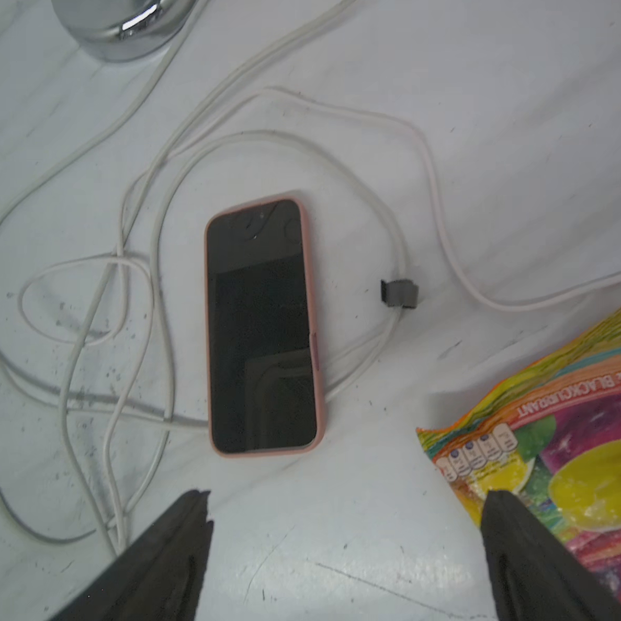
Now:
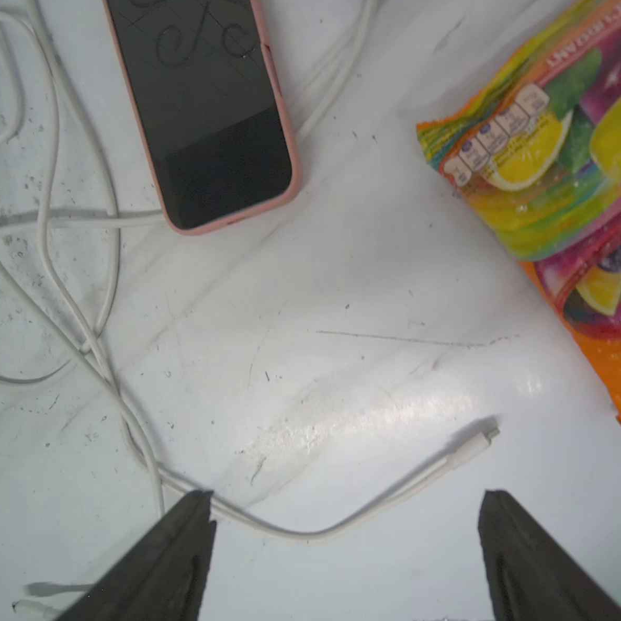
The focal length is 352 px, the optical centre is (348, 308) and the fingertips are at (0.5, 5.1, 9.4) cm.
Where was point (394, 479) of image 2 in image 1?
out of view
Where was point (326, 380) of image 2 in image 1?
[316, 613]
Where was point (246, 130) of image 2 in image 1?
[287, 389]
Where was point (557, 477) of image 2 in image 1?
out of view
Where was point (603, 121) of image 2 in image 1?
[558, 474]
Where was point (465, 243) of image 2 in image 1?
[452, 520]
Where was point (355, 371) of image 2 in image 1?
[344, 611]
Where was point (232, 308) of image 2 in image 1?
[245, 521]
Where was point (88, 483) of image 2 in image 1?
out of view
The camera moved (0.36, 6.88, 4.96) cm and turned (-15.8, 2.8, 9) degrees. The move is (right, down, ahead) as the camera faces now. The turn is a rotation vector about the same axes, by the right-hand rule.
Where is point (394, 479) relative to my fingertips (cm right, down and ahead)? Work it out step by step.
Match in image 1: out of view, so can't triangulate
Estimated depth: about 19.0 cm
Right of the camera: about 2.5 cm
Down from the camera: about 8.6 cm
From the fingertips = (right, down, depth) - fingertips = (2.5, 8.6, 19.0) - (0.5, 5.1, 9.4) = (2.0, 3.5, 9.6) cm
Would closing now pinch that exact spot? no
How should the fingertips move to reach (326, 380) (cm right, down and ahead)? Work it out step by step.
Match in image 1: (316, 613)
Lens distortion: small, but non-square pixels can throw off triangulation
Estimated depth: about 18.8 cm
Right of the camera: about -1.1 cm
Down from the camera: about 3.6 cm
From the fingertips = (right, down, depth) - fingertips = (-1.1, 3.6, 18.8) - (0.5, 5.1, 9.4) = (-1.6, -1.5, 9.4) cm
Would closing now pinch that exact spot? no
